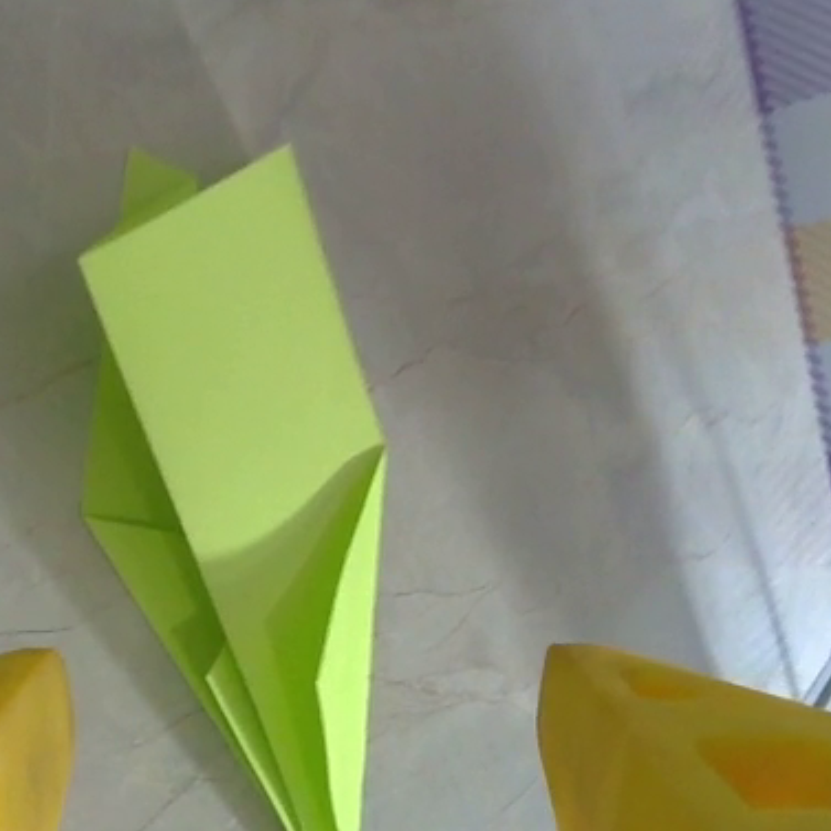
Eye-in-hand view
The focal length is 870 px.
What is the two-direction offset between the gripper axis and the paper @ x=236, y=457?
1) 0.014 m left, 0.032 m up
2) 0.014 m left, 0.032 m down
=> 2
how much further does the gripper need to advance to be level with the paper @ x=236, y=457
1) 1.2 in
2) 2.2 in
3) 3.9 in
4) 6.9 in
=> 3
